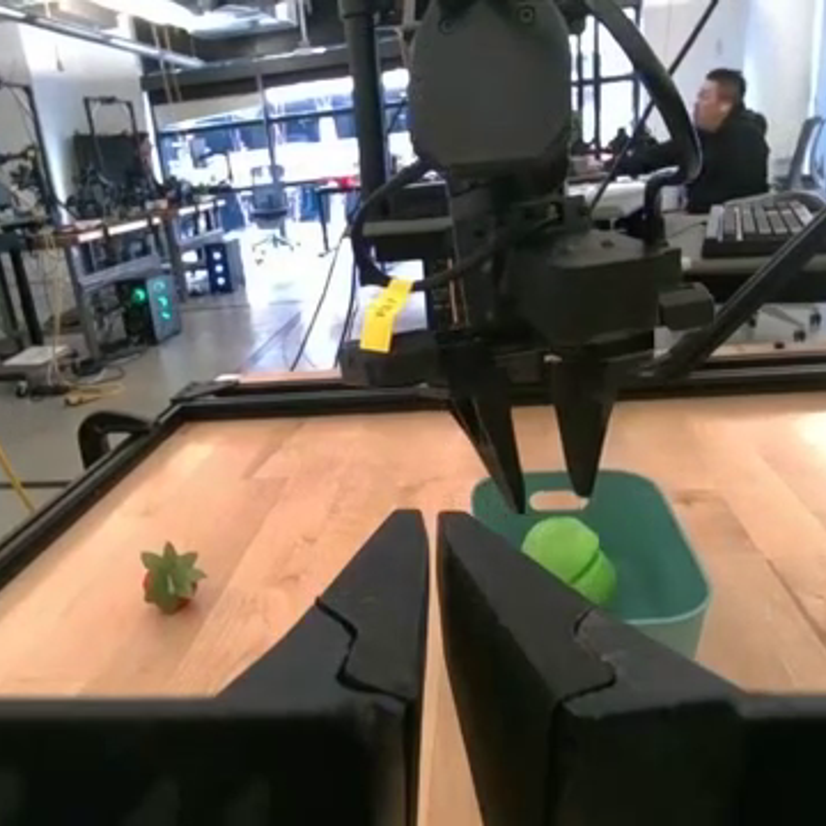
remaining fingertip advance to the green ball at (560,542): 22.9 centimeters
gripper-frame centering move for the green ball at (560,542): right: 8.5 centimeters; down: 12.7 centimeters
